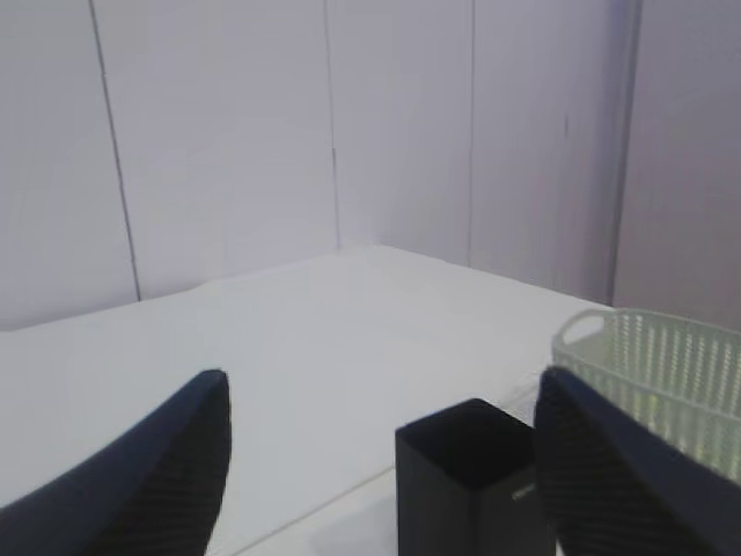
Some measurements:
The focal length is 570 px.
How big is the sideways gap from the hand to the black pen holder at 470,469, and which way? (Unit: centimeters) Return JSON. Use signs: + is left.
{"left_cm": -5.5}
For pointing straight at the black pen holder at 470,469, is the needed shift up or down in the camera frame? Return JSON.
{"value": "down"}
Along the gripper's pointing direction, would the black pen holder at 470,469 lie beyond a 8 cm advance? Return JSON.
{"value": true}
